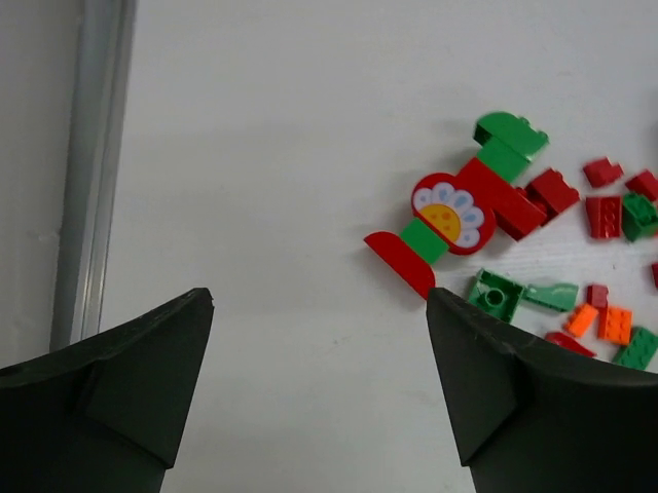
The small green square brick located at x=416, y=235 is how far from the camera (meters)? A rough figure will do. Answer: 0.28m
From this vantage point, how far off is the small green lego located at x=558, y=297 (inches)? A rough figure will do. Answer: 11in
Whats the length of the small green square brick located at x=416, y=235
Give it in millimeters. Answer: 31mm
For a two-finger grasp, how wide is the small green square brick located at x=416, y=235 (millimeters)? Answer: 18mm
